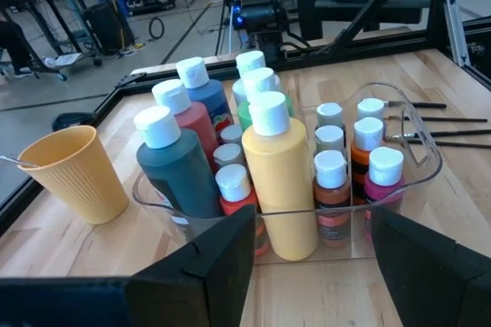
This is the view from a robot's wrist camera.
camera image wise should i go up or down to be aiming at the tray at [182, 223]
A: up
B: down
B

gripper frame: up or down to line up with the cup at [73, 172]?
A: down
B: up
A

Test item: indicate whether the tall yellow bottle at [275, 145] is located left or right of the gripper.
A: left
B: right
A

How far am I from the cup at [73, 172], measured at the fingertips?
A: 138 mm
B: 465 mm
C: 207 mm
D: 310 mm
D

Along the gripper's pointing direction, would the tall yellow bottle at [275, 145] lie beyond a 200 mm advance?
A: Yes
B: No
B

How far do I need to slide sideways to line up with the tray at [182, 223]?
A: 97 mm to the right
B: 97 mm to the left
B

